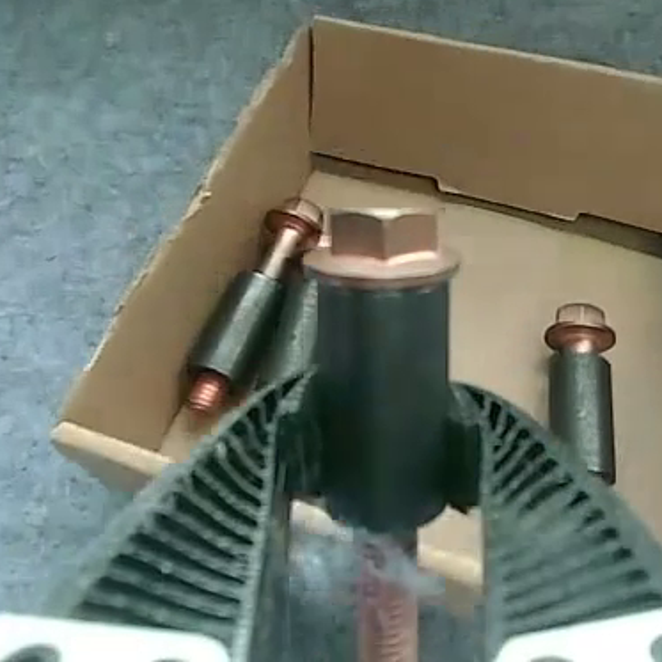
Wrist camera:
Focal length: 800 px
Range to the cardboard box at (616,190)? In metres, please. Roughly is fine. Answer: 0.26 metres.
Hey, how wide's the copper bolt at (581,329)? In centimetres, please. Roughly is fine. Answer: 2 centimetres.
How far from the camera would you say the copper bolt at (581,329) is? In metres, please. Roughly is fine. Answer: 0.23 metres.
